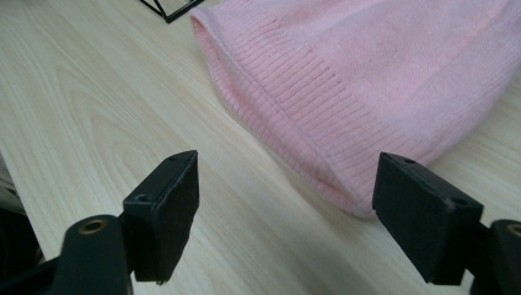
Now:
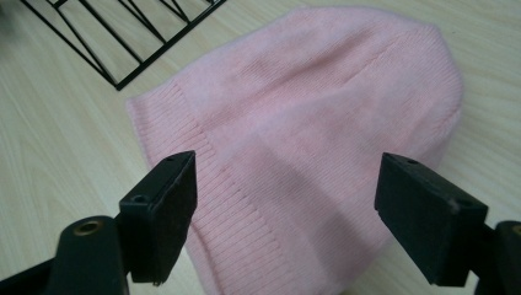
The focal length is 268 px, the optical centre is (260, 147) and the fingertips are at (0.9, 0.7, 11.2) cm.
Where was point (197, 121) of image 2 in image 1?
[275, 15]
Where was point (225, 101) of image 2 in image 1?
[302, 2]
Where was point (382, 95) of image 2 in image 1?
out of view
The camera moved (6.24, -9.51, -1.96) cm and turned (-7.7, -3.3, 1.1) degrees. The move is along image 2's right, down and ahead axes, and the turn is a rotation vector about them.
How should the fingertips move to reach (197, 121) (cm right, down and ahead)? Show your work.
Same point in image 1: (275, 15)
Lens distortion: small
With the camera's turn undone = (275, 15) rotated by (7.7, 3.3, -1.1) degrees = (289, -35)
Shift in y = -35 − 121 = -156 px
Pixels from centre = -35 − 147 = -182 px
Depth = (focal length × move down − pixels from centre × move ahead) ÷ shift = (268 × (-9.51) − (-182) × (-1.96)) ÷ (-156) = (-2548.68 − 356.72) ÷ (-156) = -2905.4 ÷ (-156) = 18.6 cm
Right of the camera = (x − centre x) × depth ÷ focal length = (197 − 260) × 18.6 ÷ 268 = -4.4 cm
Down from the camera = (y − centre y) × depth ÷ focal length = (121 − 147) × 18.6 ÷ 268 = -1.8 cm
Offset = (right, down, depth) − fingertips = (-4.4, -1.8, 18.6) − (0.9, 0.7, 11.2) = (-5.3, -2.5, 7.4) cm
Would the fingertips close on that exact spot? no
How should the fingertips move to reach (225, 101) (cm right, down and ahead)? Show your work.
Same point in image 1: (302, 2)
Lens distortion: small
With the camera's turn undone = (302, 2) rotated by (7.7, 3.3, -1.1) degrees = (319, -52)
Shift in y = -52 − 101 = -153 px
Pixels from centre = -52 − 147 = -199 px
Depth = (focal length × move down − pixels from centre × move ahead) ÷ shift = (268 × (-9.51) − (-199) × (-1.96)) ÷ (-153) = (-2548.68 − 390.04) ÷ (-153) = -2938.72 ÷ (-153) = 19.2 cm
Right of the camera = (x − centre x) × depth ÷ focal length = (225 − 260) × 19.2 ÷ 268 = -2.5 cm
Down from the camera = (y − centre y) × depth ÷ focal length = (101 − 147) × 19.2 ÷ 268 = -3.3 cm
Offset = (right, down, depth) − fingertips = (-2.5, -3.3, 19.2) − (0.9, 0.7, 11.2) = (-3.4, -4.0, 8.0) cm
Would the fingertips close on that exact spot? no
